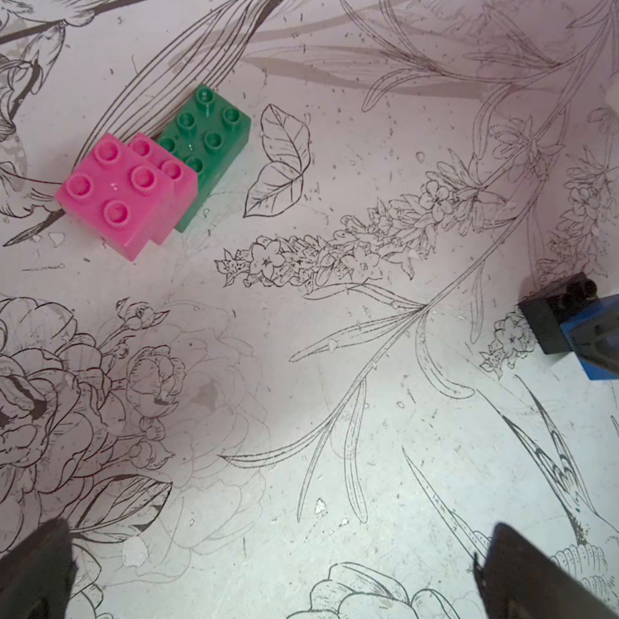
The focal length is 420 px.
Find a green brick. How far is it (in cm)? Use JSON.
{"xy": [206, 135], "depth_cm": 20.5}
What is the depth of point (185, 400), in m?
0.204
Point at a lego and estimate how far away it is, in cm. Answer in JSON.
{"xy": [119, 191], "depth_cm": 15.7}
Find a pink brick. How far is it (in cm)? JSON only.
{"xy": [185, 184], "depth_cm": 18.1}
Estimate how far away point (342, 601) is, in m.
0.200
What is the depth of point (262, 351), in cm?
21.5
